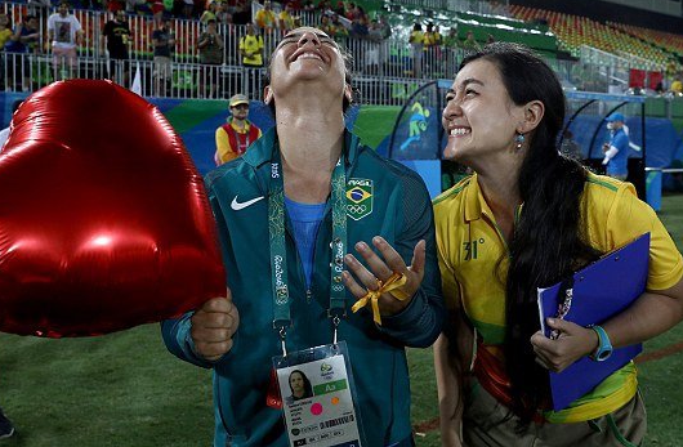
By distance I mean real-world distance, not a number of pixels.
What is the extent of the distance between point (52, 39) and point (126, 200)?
34.4 feet

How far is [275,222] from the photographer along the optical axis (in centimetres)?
152

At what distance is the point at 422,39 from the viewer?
1744 centimetres

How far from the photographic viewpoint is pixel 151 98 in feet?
32.6

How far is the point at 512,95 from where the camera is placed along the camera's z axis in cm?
176

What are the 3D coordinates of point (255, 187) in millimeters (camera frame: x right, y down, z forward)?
(-188, -79, 1556)

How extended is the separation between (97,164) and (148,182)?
9 cm

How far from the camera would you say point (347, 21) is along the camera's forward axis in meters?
16.4

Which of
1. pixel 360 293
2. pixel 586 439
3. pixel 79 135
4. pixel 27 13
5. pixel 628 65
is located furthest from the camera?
pixel 628 65

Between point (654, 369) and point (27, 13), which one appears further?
point (27, 13)

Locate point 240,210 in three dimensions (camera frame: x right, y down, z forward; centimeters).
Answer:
(-22, -3, 154)

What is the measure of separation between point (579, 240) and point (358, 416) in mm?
654

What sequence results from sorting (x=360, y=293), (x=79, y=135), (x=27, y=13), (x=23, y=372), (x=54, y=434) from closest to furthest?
(x=79, y=135)
(x=360, y=293)
(x=54, y=434)
(x=23, y=372)
(x=27, y=13)

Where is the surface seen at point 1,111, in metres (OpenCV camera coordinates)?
(-4.24, -1.40, 8.74)

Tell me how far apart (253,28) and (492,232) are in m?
11.1

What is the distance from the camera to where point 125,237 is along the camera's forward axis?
1.06 m

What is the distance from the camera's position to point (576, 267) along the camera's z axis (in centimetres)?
168

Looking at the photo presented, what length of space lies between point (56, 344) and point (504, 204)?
369 centimetres

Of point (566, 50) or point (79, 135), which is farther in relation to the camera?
point (566, 50)

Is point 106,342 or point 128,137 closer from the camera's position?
point 128,137

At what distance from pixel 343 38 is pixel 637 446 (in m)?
12.9

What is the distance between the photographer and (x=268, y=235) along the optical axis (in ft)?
5.05

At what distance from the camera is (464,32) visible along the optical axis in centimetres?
2108
